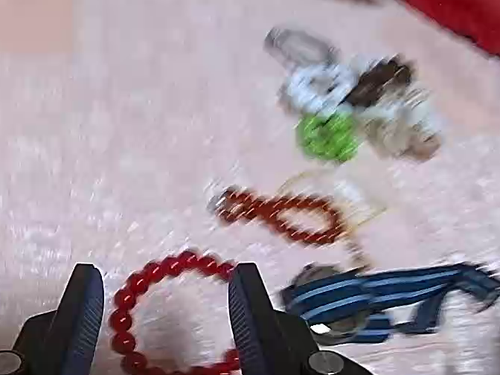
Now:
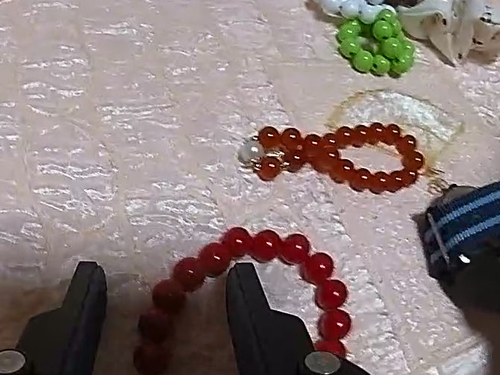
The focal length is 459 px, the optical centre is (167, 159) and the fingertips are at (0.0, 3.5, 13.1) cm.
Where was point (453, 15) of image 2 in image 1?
[394, 121]
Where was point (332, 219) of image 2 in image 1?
[267, 258]
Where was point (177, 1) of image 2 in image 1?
[184, 82]
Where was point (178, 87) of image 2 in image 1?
[174, 149]
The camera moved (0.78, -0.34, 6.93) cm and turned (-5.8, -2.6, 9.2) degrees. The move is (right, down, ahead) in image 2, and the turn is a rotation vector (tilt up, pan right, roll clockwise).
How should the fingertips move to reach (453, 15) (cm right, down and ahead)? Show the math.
Same point in image 1: (394, 121)
Lens distortion: too large to triangulate
Depth ≈ 19.2 cm
Right of the camera ≈ 14.5 cm
Down from the camera ≈ -7.3 cm
From the fingertips = (right, down, depth) − fingertips = (14.5, -7.3, 19.2) − (0.0, 3.5, 13.1) = (14.5, -10.8, 6.1) cm
Between the fingers? no
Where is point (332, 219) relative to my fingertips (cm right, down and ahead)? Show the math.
Same point in image 1: (267, 258)
Lens distortion: too large to triangulate
Depth ≈ 14.7 cm
Right of the camera ≈ 5.6 cm
Down from the camera ≈ 2.0 cm
From the fingertips = (right, down, depth) − fingertips = (5.6, 2.0, 14.7) − (0.0, 3.5, 13.1) = (5.6, -1.5, 1.6) cm
Between the fingers? no
